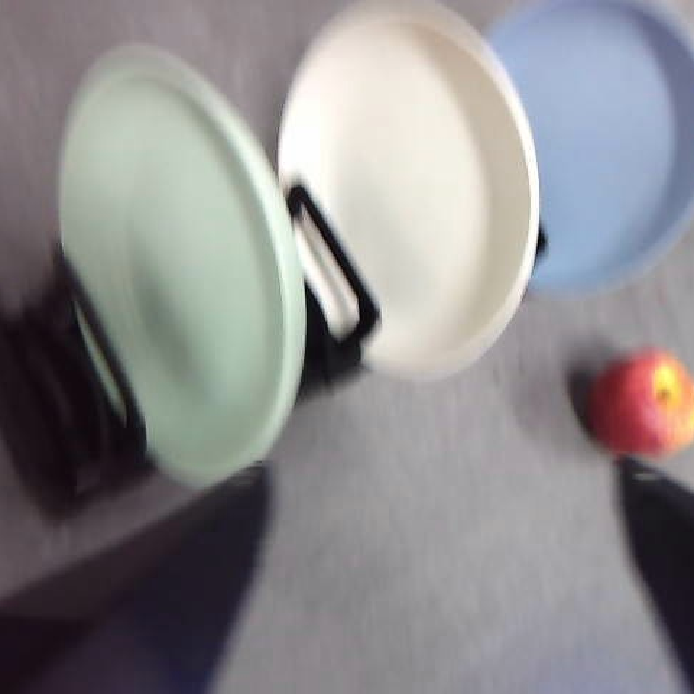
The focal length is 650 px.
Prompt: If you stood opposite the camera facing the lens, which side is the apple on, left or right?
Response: Left.

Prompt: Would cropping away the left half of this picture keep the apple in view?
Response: Yes.

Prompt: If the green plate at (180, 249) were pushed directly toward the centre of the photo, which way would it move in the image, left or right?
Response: Right.

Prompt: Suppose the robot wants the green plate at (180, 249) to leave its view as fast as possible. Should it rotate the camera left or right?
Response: Right.

